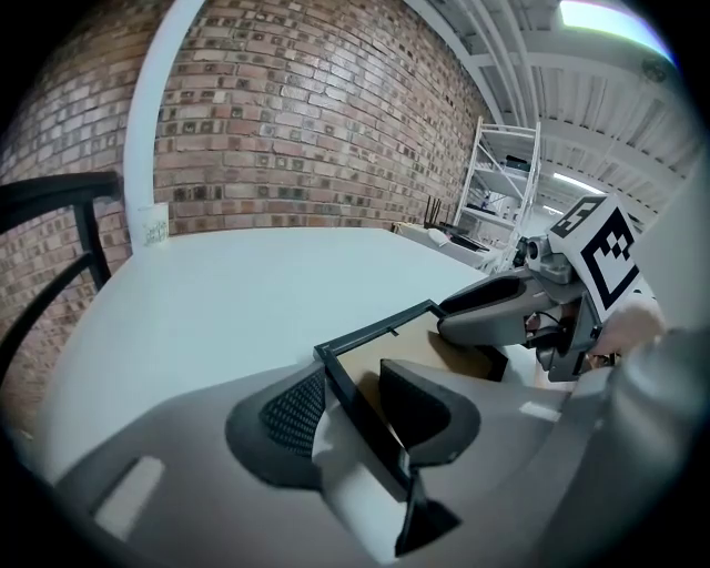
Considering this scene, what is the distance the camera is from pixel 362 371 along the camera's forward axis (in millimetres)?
121

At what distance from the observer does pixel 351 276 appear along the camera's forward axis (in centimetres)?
26.2

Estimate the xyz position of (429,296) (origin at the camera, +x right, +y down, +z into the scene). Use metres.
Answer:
(0.116, 0.021, 0.249)

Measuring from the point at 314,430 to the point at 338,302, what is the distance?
13.5cm

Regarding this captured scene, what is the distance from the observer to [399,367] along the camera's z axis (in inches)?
3.75

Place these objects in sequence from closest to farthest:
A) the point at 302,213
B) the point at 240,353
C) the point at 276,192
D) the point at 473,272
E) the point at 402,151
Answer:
the point at 240,353 → the point at 473,272 → the point at 276,192 → the point at 302,213 → the point at 402,151

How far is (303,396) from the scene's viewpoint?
0.083m

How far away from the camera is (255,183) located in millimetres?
536

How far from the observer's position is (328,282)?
23.4 centimetres

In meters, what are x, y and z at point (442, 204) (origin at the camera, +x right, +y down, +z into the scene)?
(0.793, -0.724, 1.361)

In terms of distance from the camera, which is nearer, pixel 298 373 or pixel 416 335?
pixel 298 373

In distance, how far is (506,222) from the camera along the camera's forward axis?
1.254 m

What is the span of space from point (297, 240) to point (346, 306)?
0.266 m

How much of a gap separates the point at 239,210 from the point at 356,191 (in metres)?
0.569

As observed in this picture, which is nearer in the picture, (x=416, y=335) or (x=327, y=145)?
(x=416, y=335)

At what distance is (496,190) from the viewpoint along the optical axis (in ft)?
5.573

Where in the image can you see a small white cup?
[154,227]

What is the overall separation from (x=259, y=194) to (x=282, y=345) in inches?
26.60
